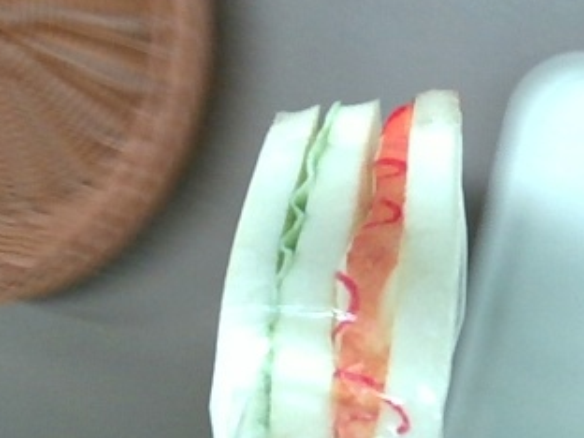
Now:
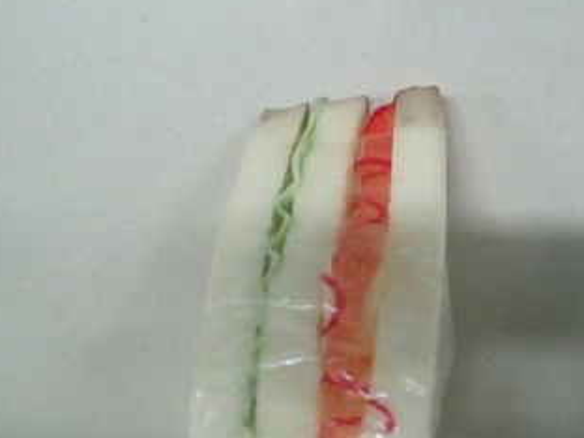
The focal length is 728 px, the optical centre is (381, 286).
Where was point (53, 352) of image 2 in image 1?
out of view
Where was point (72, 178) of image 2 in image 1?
out of view
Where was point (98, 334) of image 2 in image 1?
out of view
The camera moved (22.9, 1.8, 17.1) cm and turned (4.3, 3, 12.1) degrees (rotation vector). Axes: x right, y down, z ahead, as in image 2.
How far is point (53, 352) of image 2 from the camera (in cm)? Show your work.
Same point in image 1: out of view, so can't triangulate
Depth by eye ≈ 20.5 cm
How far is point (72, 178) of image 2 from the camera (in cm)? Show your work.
Same point in image 1: out of view, so can't triangulate
Depth by eye ≈ 19.2 cm
